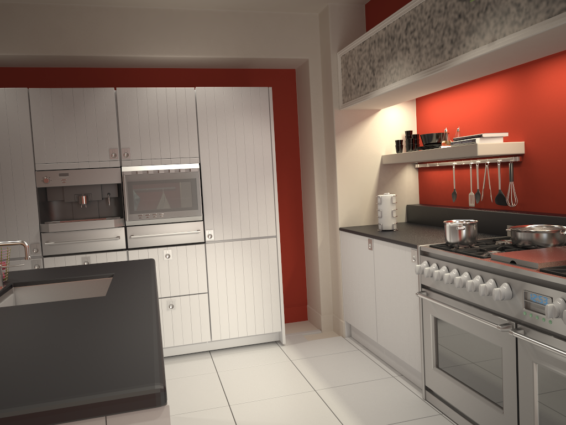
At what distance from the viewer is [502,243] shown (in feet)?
9.80

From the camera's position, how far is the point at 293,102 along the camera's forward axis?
5017 millimetres

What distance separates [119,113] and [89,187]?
652 mm

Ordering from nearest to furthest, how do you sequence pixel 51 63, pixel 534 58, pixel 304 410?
pixel 534 58
pixel 304 410
pixel 51 63

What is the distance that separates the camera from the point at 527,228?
117 inches

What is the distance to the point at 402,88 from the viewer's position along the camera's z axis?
3423 millimetres

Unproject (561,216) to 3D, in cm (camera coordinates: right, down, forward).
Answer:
(165, 4, 290)

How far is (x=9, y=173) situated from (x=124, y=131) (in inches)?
35.5

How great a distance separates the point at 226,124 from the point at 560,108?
244cm

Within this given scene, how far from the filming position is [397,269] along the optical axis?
11.4 ft

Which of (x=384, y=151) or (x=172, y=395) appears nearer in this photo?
(x=172, y=395)

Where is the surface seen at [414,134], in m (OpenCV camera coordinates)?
(1.24, -0.71, 4.62)

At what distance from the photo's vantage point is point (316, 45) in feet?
15.1

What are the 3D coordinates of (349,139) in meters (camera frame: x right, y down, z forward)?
(0.60, -0.64, 4.45)

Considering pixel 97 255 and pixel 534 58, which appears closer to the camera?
pixel 534 58

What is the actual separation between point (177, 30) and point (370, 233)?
94.8 inches

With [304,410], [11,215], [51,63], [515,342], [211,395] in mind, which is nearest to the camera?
[515,342]

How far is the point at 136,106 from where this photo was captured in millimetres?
3919

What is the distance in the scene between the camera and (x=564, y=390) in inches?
82.4

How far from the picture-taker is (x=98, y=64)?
14.4 ft

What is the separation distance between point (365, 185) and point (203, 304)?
180 centimetres

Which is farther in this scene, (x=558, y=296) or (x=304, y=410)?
(x=304, y=410)

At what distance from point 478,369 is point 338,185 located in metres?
2.16
